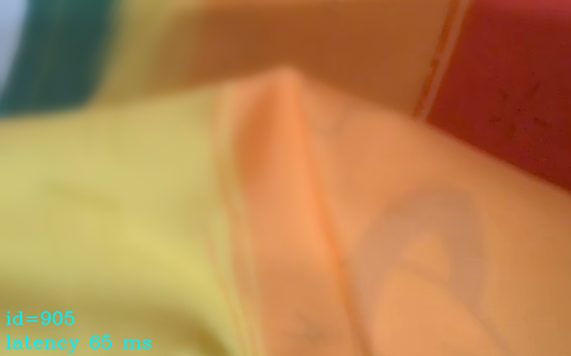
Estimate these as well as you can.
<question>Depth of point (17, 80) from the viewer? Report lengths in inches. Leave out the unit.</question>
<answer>7.8</answer>
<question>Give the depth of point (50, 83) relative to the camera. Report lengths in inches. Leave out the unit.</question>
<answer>7.3</answer>
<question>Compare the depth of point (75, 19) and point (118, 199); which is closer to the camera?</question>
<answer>point (118, 199)</answer>
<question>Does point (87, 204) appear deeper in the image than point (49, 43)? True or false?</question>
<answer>False.</answer>
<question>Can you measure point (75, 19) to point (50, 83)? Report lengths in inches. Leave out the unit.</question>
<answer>0.9</answer>
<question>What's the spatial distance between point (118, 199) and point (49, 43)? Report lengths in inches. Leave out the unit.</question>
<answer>5.2</answer>
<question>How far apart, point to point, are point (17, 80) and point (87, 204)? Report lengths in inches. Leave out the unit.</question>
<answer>5.7</answer>
